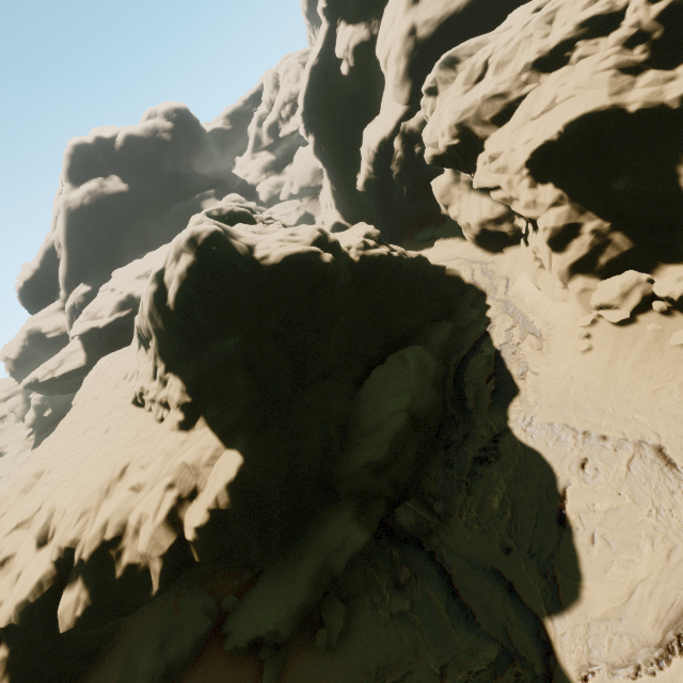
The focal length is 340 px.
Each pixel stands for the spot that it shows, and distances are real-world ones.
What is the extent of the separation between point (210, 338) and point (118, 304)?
41763mm

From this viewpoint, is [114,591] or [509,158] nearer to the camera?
[114,591]

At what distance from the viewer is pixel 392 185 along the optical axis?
33688mm

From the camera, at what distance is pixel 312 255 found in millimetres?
12008

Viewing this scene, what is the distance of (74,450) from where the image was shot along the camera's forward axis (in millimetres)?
16922

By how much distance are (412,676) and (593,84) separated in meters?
19.7

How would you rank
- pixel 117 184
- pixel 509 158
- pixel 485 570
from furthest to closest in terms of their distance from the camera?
pixel 117 184, pixel 509 158, pixel 485 570

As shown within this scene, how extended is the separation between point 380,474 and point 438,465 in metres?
2.14

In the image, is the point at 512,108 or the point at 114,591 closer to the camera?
the point at 114,591

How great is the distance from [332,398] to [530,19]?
61.3 feet

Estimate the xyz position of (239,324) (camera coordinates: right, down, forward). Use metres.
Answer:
(-3.46, -0.56, 11.61)

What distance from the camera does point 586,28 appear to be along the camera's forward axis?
1314 centimetres

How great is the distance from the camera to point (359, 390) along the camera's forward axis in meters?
16.1

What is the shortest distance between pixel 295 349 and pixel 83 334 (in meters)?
44.9

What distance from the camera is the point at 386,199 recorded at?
35531 mm

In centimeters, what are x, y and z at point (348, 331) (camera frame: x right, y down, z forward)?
(35, -52, 1747)

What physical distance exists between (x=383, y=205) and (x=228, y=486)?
33155 mm

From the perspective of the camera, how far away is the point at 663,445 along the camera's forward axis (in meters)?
9.10

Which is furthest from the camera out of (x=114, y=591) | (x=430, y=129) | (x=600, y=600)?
(x=430, y=129)

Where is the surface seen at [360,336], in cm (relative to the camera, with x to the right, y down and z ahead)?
(98, -25, 1788)

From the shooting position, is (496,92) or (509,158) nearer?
(509,158)

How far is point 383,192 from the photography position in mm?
34719

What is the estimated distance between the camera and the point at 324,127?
37.7 m
